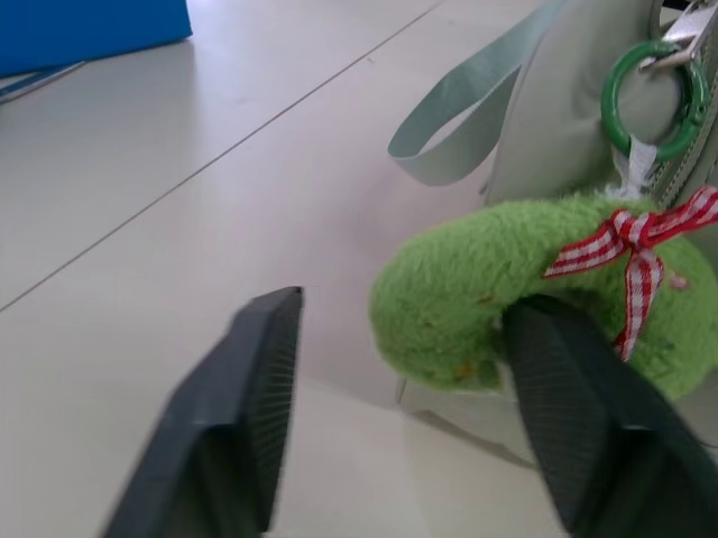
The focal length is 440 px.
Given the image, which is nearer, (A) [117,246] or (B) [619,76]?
(B) [619,76]

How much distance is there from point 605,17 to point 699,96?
2.8cm

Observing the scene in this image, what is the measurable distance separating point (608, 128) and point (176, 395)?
0.328 ft

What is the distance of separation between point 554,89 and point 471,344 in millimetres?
60

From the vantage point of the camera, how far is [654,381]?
0.279 ft

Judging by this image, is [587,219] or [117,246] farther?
[117,246]

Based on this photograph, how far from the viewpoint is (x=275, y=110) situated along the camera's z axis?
34.8 centimetres

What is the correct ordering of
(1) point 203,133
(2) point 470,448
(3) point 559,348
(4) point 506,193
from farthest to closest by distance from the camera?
1. (1) point 203,133
2. (2) point 470,448
3. (4) point 506,193
4. (3) point 559,348

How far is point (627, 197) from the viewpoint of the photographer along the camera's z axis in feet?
0.281

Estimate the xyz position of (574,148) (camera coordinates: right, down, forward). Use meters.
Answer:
(0.048, -0.027, 0.098)

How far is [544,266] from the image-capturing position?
8.1cm

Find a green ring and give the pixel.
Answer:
(657, 98)

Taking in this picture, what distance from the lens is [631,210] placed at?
80mm

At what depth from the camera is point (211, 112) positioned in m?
0.342

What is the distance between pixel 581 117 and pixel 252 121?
284mm

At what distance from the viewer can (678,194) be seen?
9.5cm

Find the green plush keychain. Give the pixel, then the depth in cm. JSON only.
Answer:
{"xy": [526, 285], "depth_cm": 8.3}

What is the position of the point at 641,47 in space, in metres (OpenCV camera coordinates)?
(0.062, -0.049, 0.095)

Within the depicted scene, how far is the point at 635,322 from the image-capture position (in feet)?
0.264
